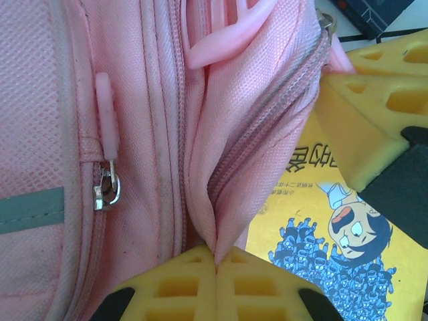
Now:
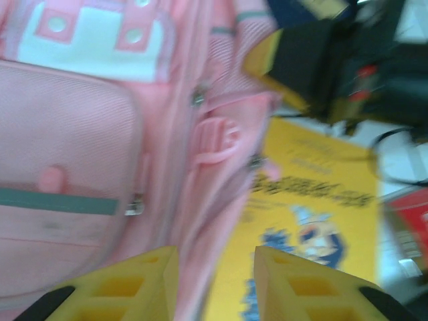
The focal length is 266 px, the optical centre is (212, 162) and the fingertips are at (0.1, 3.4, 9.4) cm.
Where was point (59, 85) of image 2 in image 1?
out of view
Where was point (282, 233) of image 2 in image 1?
[306, 222]
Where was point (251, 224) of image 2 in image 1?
[267, 215]
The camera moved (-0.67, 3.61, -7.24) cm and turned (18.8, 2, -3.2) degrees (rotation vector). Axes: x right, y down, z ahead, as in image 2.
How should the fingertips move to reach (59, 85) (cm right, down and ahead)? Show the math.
Match in image 1: out of view, so can't triangulate
Depth: about 20.1 cm
Right of the camera: about -11.8 cm
Down from the camera: about -5.9 cm
Offset = (right, down, depth) - fingertips = (-11.8, -5.9, 20.1) - (0.1, 3.4, 9.4) = (-11.9, -9.3, 10.7) cm
Between the fingers? no
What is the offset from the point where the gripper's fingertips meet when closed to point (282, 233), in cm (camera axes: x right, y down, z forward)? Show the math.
Match in image 1: (306, 222)
Lens distortion: small
Corrected for the turn = (306, 222) rotated by (-18.8, -2, 3.2) degrees = (302, 330)
Disparity in y = 330 - 233 = 97 px
Pixels from centre = 330 - 162 = 168 px
Depth = (focal length * move down - pixels from centre * move ahead) / disparity = (266 * 3.61 - 168 * (-7.24)) / 97 = (960.26 - (-1216.32)) / 97 = 2176.58 / 97 = 22.4 cm
Right of the camera = (x - centre x) * depth / focal length = (282 - 212) * 22.4 / 266 = 5.9 cm
Down from the camera = (y - centre y) * depth / focal length = (233 - 162) * 22.4 / 266 = 6.0 cm
Offset = (right, down, depth) - fingertips = (5.9, 6.0, 22.4) - (0.1, 3.4, 9.4) = (5.8, 2.6, 13.0) cm
Between the fingers? no
